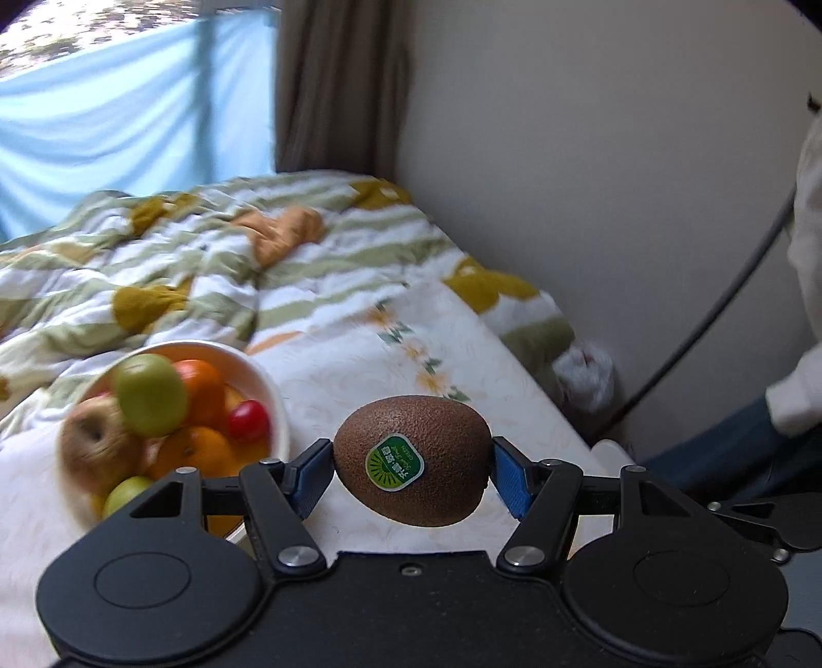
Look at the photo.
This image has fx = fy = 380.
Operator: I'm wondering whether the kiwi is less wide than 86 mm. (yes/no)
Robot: yes
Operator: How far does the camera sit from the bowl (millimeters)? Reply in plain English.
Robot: I'd say 270 mm.
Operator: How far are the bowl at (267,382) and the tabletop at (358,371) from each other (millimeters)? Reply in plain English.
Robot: It comes to 90 mm.
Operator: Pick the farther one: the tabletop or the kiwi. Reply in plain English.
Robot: The tabletop lies farther out.
